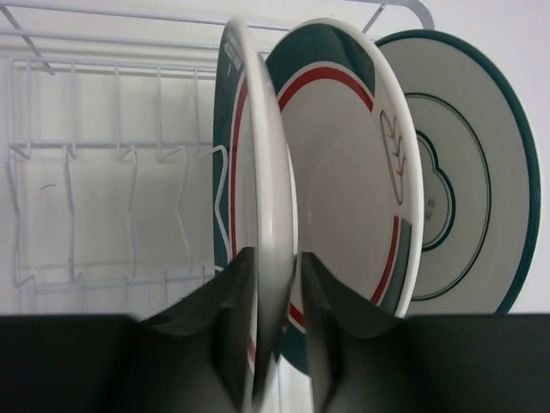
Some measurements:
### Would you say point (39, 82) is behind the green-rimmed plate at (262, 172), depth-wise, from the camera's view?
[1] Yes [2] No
1

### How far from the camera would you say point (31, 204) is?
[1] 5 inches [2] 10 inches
2

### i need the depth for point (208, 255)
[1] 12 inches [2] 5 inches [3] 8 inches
1

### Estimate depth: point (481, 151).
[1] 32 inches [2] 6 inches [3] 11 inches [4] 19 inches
2

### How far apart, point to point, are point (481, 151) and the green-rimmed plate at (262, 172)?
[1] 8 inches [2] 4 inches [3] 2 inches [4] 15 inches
2

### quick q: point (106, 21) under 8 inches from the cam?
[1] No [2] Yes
1

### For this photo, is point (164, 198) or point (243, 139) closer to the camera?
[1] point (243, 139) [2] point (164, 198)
1

